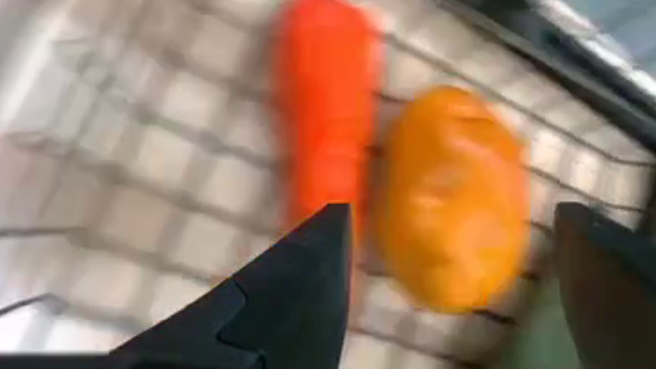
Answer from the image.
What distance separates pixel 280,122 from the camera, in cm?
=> 26.0 cm.
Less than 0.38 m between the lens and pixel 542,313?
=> Yes.
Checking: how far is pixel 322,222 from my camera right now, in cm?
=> 9.8 cm.
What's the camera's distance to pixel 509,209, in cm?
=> 23.3 cm.
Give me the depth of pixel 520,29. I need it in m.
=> 0.270 m.
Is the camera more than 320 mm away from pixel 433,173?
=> No.
